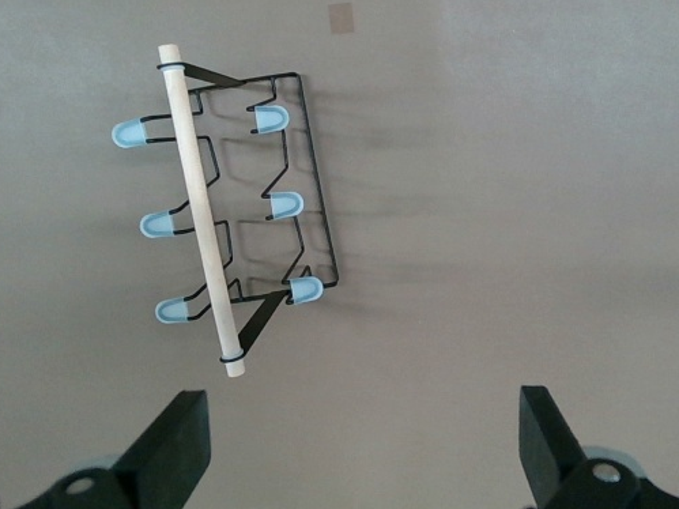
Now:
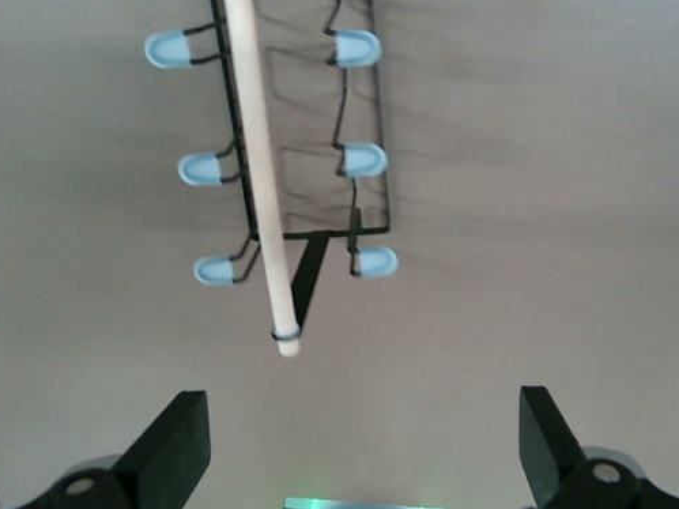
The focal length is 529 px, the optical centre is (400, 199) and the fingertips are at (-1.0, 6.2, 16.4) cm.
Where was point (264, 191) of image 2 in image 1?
[203, 228]
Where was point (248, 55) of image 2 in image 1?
[185, 127]
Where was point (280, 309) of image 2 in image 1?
[225, 334]
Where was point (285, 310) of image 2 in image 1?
[229, 335]
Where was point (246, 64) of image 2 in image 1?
[184, 134]
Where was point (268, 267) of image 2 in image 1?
[212, 296]
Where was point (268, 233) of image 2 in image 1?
[209, 265]
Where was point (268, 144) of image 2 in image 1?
[206, 194]
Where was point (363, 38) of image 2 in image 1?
[276, 111]
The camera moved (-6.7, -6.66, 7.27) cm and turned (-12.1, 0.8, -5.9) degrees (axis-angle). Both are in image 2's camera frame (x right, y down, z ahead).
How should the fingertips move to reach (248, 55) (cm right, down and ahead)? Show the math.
In image 1: (185, 127)
Lens distortion: small
With the camera's turn undone = (185, 127) rotated by (12.1, -0.8, 5.9) degrees = (179, -17)
Shift in y = -17 - 55 = -72 px
Pixels from centre = -17 - 199 = -216 px
Depth = (focal length * move down - pixels from centre * move ahead) / shift = (529 * (-6.66) - (-216) * 7.27) / (-72) = (-3523.14 - (-1570.32)) / (-72) = -1952.82 / (-72) = 27.1 cm
Right of the camera = (x - centre x) * depth / focal length = (248 - 400) * 27.1 / 529 = -7.8 cm
Down from the camera = (y - centre y) * depth / focal length = (55 - 199) * 27.1 / 529 = -7.4 cm
From the fingertips = (right, down, depth) - fingertips = (-7.8, -7.4, 27.1) - (-1.0, 6.2, 16.4) = (-6.8, -13.6, 10.7) cm
Between the fingers? no
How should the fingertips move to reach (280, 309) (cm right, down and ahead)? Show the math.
In image 1: (225, 334)
Lens distortion: small
With the camera's turn undone = (225, 334) rotated by (12.1, -0.8, 5.9) degrees = (215, 202)
Shift in y = 202 - 309 = -107 px
Pixels from centre = 202 - 199 = 3 px
Depth = (focal length * move down - pixels from centre * move ahead) / shift = (529 * (-6.66) - 3 * 7.27) / (-107) = (-3523.14 - 21.81) / (-107) = -3544.95 / (-107) = 33.1 cm
Right of the camera = (x - centre x) * depth / focal length = (280 - 400) * 33.1 / 529 = -7.5 cm
Down from the camera = (y - centre y) * depth / focal length = (309 - 199) * 33.1 / 529 = 6.9 cm
From the fingertips = (right, down, depth) - fingertips = (-7.5, 6.9, 33.1) - (-1.0, 6.2, 16.4) = (-6.5, 0.7, 16.7) cm
Between the fingers? no
